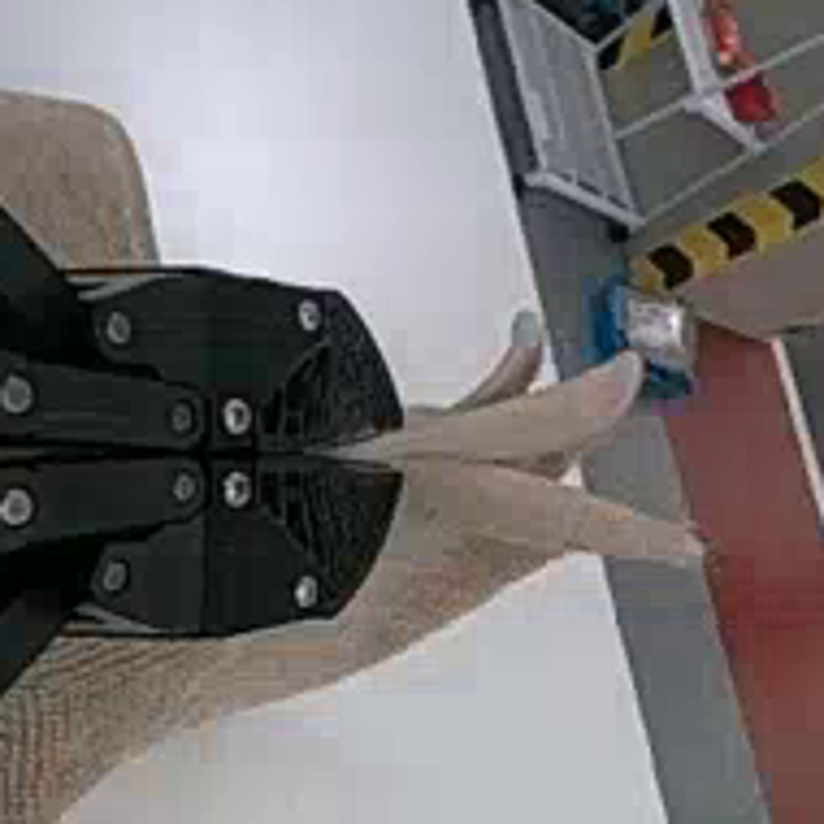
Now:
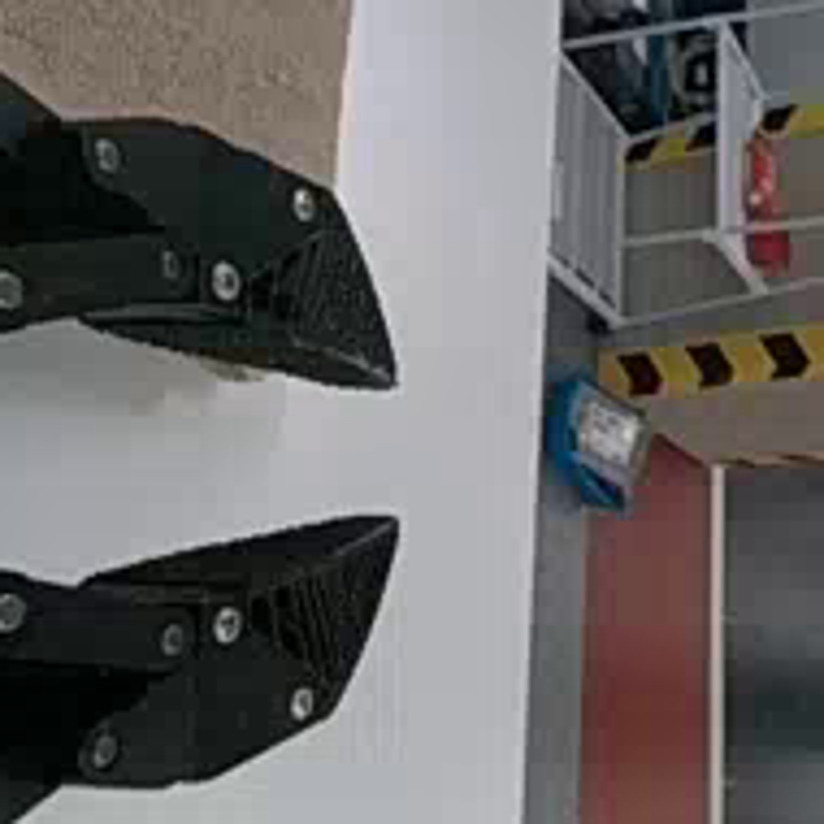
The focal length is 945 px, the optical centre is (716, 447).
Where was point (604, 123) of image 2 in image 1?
[567, 40]
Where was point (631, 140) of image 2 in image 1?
[597, 48]
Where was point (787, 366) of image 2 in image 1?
[803, 212]
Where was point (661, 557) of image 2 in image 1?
[745, 438]
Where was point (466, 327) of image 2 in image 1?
[410, 96]
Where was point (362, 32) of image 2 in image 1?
out of view
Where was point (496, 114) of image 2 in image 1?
out of view
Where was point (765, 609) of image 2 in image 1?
out of view
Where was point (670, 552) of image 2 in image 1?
[753, 433]
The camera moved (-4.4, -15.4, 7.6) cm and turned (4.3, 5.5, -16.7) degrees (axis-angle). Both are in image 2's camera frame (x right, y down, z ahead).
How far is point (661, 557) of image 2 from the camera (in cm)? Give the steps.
Same point in image 1: (745, 438)
Lens distortion: small
Without the rotation = (745, 438) rotated by (-4.3, -5.5, 16.7) degrees = (646, 504)
Disparity in y = 504 − 557 = -53 px
Pixels from centre = 504 − 447 = 57 px
Depth = (focal length × move down − pixels from centre × move ahead) / disparity = (945 × (-15.4) − 57 × 7.6) / (-53) = (-14553 − 433.2) / (-53) = -14986.2 / (-53) = 282.8 cm
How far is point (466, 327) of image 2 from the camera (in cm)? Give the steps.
Same point in image 1: (410, 96)
Lens distortion: small
Without the rotation = (410, 96) rotated by (-4.3, -5.5, 16.7) degrees = (424, 79)
Disparity in y = 79 − 327 = -248 px
Pixels from centre = 79 − 447 = -368 px
Depth = (focal length × move down − pixels from centre × move ahead) / disparity = (945 × (-15.4) − (-368) × 7.6) / (-248) = (-14553 − (-2796.8)) / (-248) = -11756.2 / (-248) = 47.4 cm
